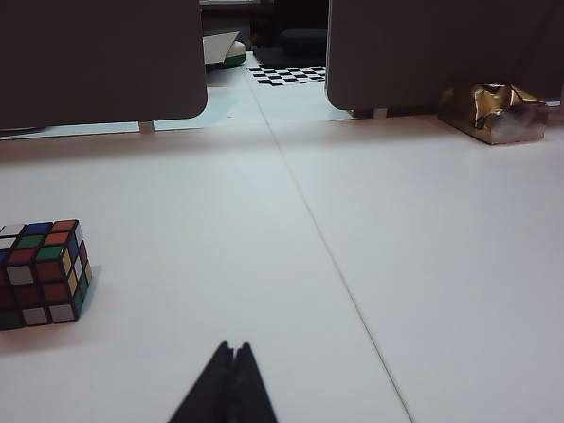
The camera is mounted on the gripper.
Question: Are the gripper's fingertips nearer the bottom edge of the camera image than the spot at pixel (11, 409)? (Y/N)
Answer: N

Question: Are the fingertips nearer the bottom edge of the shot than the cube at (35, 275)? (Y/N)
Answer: Y

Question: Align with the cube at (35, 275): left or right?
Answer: left

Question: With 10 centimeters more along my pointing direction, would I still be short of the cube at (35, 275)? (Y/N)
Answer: Y

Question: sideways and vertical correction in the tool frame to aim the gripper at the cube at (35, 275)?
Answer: left by 16.4 centimeters, down by 12.5 centimeters

